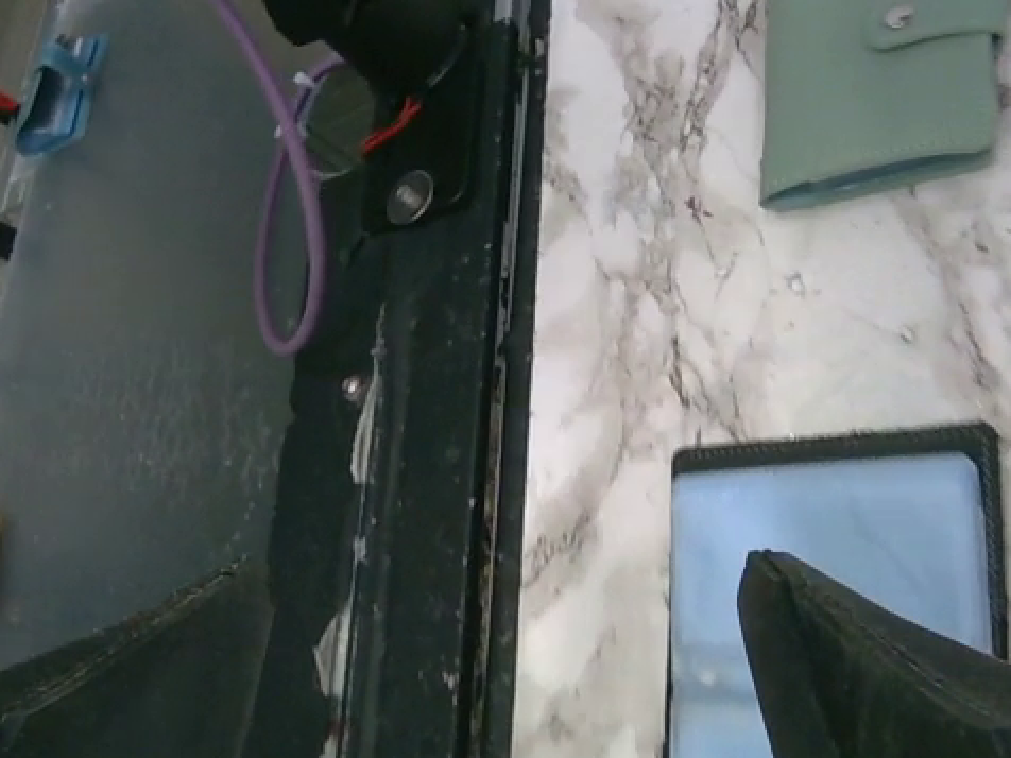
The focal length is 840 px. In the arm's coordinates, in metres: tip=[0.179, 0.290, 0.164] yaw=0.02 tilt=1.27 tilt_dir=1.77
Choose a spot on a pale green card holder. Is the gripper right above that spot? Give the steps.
Pale green card holder: at (882, 35)
Going straight down, the gripper lands at: (766, 659)
Gap right in the picture ~ 0.072 m
Gap up in the picture ~ 0.201 m
Picture right, in the arm's axes = (cos(yaw), sin(yaw)) = (cos(0.02), sin(0.02)) = (1.000, 0.020)
Picture up, in the arm's axes = (-sin(yaw), cos(yaw)) = (-0.020, 1.000)
Move = gap right * picture right + gap up * picture up = 0.072 * (1.000, 0.020) + 0.201 * (-0.020, 1.000) = (0.068, 0.202) m
New position = tip + move = (0.179, 0.290) + (0.068, 0.202) = (0.247, 0.492) m
Length of the move = sqrt(0.068**2 + 0.202**2) = 0.213 m
Lined up (within 0.02 m)? 0.213 >= 0.02, so no
